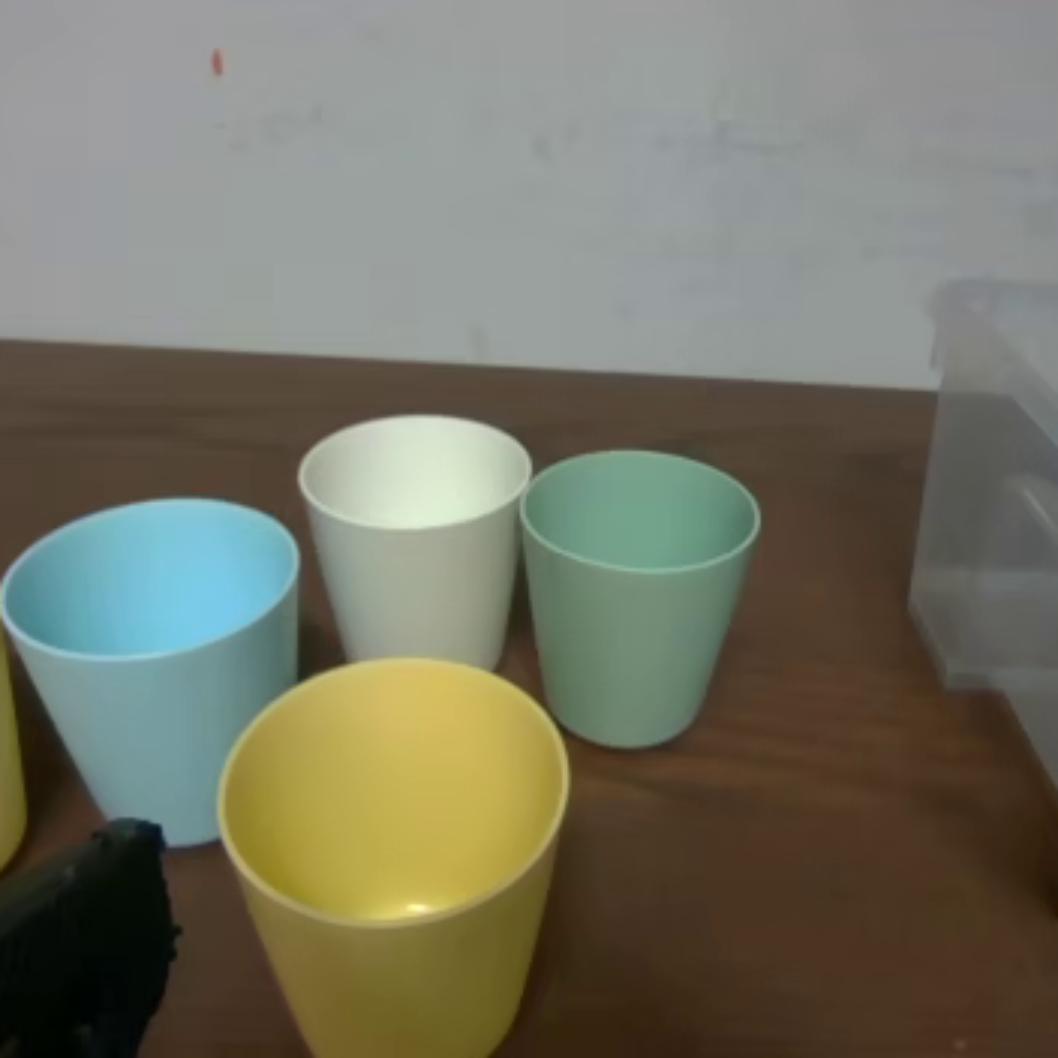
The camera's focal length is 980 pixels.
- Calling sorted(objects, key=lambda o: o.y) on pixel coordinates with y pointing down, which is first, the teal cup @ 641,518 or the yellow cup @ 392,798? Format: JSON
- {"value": "the teal cup"}
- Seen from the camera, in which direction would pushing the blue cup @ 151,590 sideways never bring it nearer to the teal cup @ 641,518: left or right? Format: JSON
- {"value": "left"}
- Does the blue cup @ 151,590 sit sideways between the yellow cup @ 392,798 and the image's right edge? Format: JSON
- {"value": "no"}
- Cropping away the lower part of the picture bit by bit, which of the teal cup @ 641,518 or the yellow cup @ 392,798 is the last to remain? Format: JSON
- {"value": "the teal cup"}
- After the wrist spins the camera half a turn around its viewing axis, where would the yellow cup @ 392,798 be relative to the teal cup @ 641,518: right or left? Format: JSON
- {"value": "right"}
